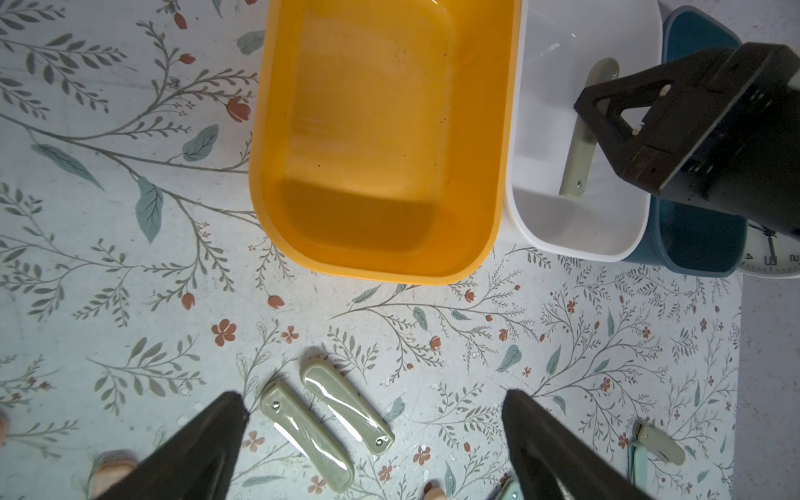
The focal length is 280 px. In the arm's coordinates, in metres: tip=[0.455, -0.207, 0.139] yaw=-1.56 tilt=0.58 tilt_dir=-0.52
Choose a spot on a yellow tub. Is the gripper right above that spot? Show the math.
Yellow tub: pixel (381, 131)
Spot straight below the gripper: (328, 320)
Gap right in the image ≈ 0.042 m
Gap up in the image ≈ 0.142 m
Image right, in the arm's axes = (cos(yaw), sin(yaw)) = (cos(-1.56), sin(-1.56)) = (0.011, -1.000)
Image up, in the arm's axes = (-sin(yaw), cos(yaw)) = (1.000, 0.011)
Move = gap right × image right + gap up × image up = 0.042 × (0.011, -1.000) + 0.142 × (1.000, 0.011) = (0.142, -0.040) m
Target = tip + move = (0.455, -0.207) + (0.142, -0.040) = (0.597, -0.247) m
Distance to move = √(0.142² + (-0.040)²) = 0.148 m
Lined up (within 0.02 m)? 0.148 ≥ 0.02, so no
